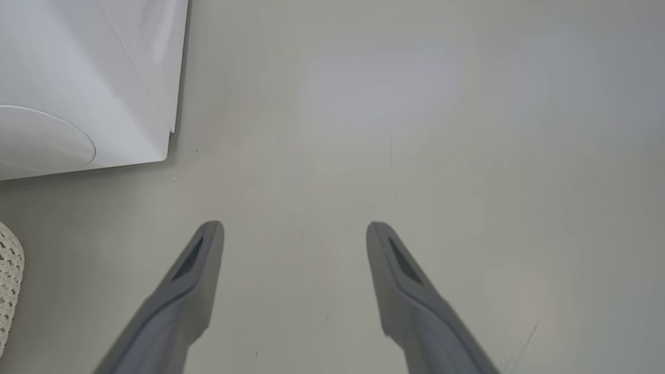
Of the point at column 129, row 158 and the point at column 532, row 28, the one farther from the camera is the point at column 532, row 28.
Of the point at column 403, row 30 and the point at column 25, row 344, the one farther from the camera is the point at column 403, row 30.
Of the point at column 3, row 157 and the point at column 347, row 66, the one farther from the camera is the point at column 347, row 66.
